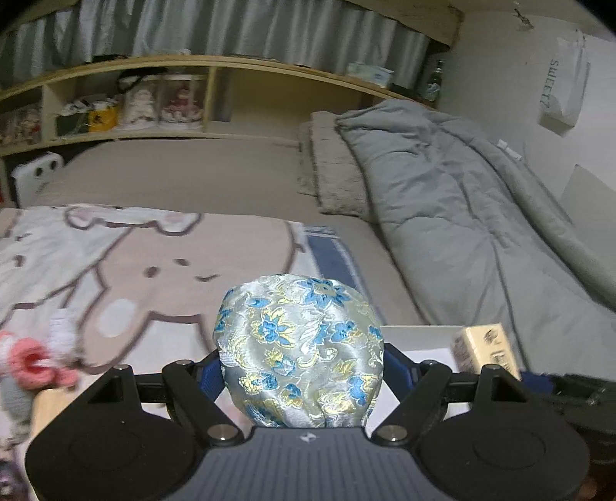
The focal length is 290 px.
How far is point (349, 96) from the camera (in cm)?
109.0
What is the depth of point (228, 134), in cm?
91.7
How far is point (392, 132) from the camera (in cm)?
64.3
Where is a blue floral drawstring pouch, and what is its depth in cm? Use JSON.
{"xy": [300, 343], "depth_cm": 12.2}
